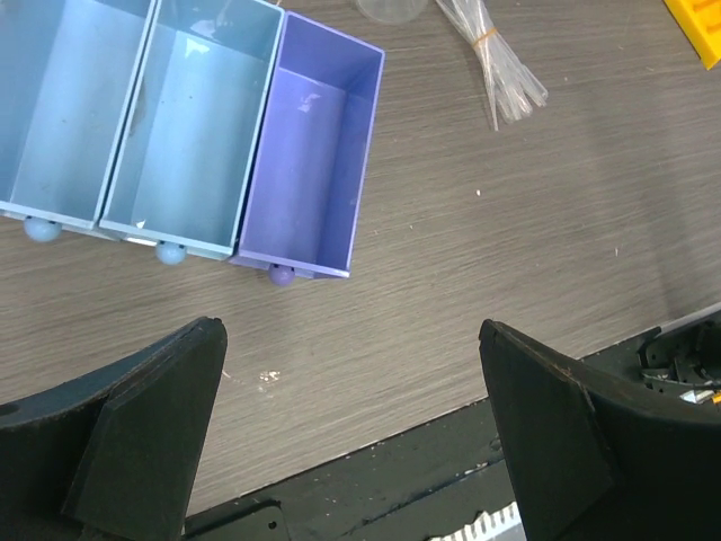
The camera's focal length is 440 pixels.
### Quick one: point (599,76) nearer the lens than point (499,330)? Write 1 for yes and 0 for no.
0

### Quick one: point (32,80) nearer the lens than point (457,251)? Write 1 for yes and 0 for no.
1

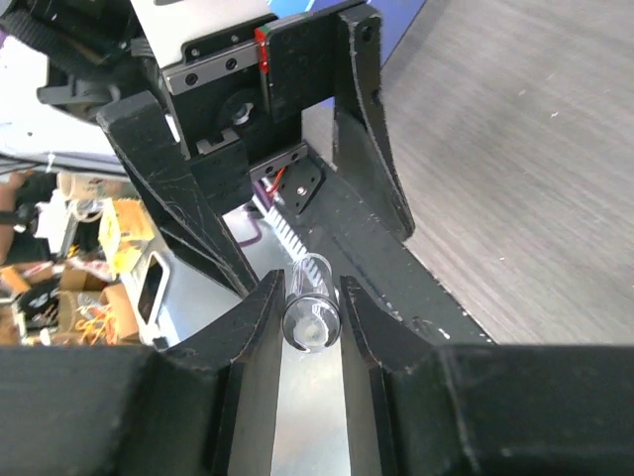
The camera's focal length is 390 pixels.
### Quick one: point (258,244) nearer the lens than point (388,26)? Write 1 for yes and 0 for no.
0

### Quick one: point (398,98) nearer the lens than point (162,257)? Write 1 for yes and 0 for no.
1

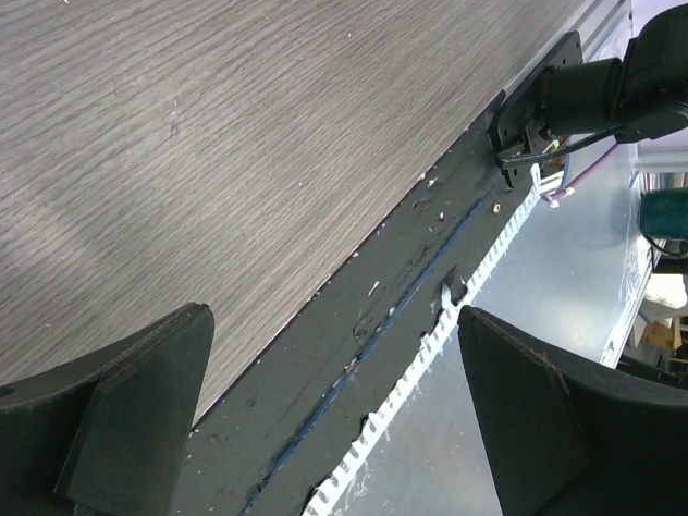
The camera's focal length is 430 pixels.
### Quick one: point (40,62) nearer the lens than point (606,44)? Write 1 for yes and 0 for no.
1

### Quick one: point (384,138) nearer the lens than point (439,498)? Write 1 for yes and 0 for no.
1

